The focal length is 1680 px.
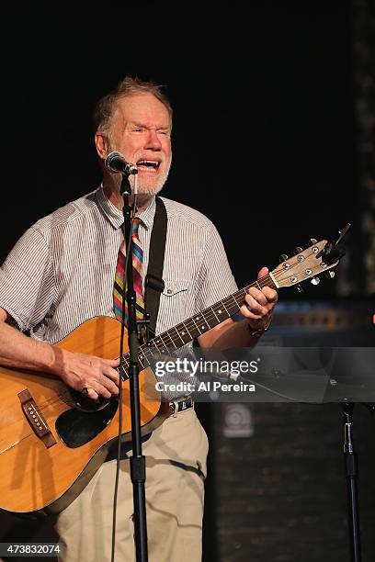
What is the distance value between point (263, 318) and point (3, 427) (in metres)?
1.09

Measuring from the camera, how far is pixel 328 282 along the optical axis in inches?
424

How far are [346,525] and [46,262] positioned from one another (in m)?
2.69

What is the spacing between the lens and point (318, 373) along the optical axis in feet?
20.8

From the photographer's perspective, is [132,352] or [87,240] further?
[87,240]

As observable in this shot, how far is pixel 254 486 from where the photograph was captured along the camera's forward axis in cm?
894

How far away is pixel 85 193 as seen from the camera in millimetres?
9719

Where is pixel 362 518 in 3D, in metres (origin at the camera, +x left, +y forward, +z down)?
(-0.93, 8.91, 1.26)

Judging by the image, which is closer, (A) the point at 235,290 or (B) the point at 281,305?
(A) the point at 235,290

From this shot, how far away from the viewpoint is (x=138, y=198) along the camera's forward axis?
7.21m

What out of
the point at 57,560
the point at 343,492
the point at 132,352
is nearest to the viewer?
the point at 132,352

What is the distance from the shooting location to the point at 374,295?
9.48m

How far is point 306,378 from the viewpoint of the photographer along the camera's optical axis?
6316mm

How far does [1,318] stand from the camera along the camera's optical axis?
684 centimetres

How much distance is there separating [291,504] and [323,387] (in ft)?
8.95

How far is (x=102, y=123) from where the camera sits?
7500mm

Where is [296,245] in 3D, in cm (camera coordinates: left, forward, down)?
(-67, 1030, -22)

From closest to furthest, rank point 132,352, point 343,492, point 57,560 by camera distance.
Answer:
point 132,352 < point 57,560 < point 343,492

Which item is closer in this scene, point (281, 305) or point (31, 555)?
point (31, 555)

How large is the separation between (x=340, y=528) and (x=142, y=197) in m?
2.56

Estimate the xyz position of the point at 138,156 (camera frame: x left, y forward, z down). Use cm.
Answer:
(21, 709, -53)

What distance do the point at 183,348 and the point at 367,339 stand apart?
245cm

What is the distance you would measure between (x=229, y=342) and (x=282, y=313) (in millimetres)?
2309
